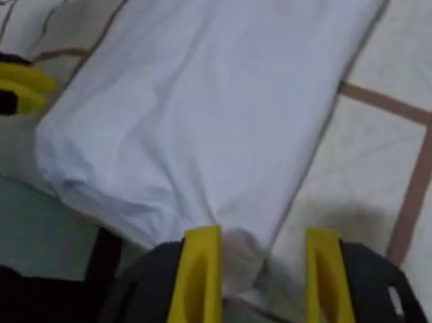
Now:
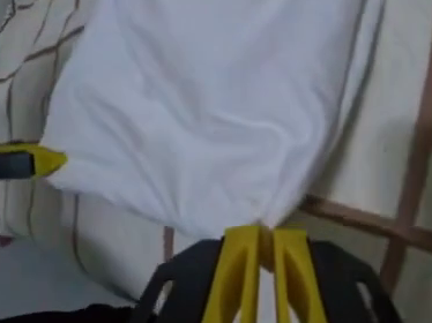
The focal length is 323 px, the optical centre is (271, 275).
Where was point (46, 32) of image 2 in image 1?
out of view
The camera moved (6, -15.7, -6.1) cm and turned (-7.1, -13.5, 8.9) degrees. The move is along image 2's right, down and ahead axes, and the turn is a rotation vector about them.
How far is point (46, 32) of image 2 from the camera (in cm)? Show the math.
Match in image 1: out of view, so can't triangulate
Depth by eye ≈ 55.9 cm
